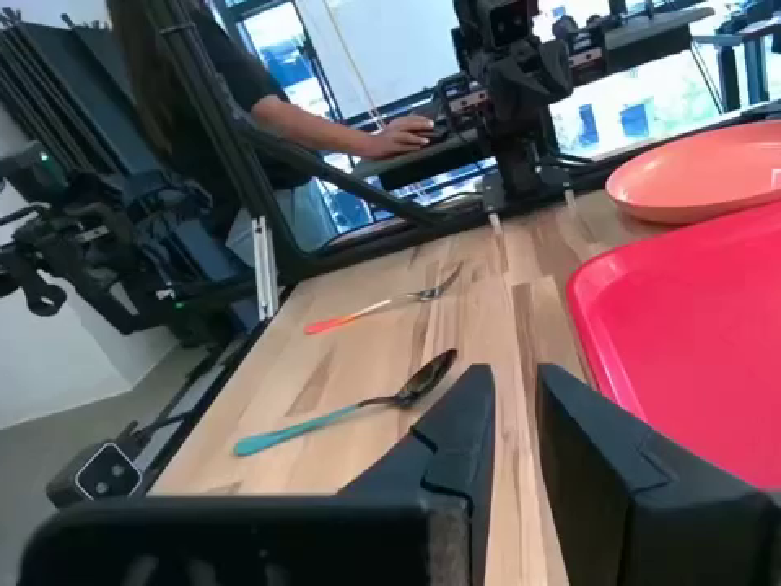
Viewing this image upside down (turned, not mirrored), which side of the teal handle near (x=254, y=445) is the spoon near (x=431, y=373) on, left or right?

left

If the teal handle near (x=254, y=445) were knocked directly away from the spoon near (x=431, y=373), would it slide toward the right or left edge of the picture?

left

